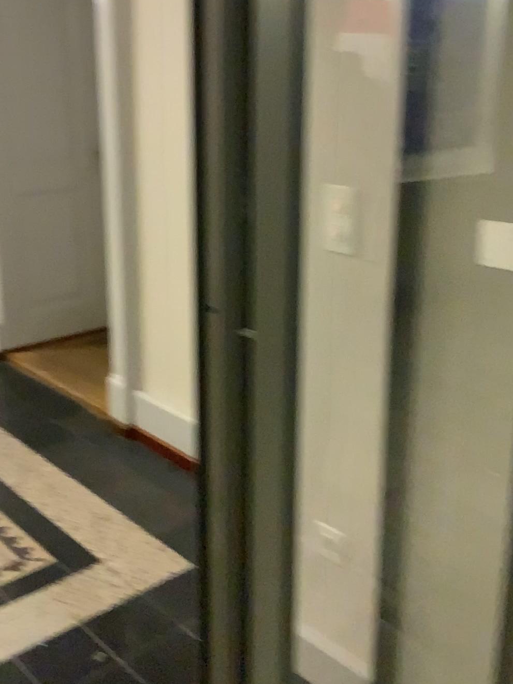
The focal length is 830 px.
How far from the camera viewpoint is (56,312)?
171 inches

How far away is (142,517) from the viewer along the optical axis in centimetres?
284

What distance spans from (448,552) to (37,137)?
3.32m

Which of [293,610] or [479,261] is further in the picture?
[293,610]

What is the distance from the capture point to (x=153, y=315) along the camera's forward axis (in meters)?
3.23

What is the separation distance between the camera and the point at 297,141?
1092 mm

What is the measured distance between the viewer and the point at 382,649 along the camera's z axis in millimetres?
1378

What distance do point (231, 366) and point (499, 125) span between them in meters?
0.56

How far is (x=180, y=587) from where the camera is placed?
2.47m

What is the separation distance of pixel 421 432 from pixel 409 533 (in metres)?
0.16

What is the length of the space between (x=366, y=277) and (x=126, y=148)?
2113mm

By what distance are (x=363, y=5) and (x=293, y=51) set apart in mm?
105

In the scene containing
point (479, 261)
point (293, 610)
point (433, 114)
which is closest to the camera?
point (433, 114)

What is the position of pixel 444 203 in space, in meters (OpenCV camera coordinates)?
(0.25, -0.19, 1.12)

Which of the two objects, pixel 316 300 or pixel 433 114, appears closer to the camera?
pixel 433 114

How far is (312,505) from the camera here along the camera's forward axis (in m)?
1.40

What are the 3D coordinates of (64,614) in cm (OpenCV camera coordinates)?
(-54, 76, 235)

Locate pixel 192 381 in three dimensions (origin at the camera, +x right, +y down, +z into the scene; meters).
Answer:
(-0.23, 0.14, 3.03)

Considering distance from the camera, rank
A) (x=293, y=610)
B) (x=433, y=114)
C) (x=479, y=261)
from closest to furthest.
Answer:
(x=433, y=114) < (x=479, y=261) < (x=293, y=610)

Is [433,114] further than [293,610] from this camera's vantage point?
No

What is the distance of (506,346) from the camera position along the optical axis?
47.9 inches

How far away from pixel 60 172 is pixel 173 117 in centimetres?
143

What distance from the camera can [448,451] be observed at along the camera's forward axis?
4.04ft
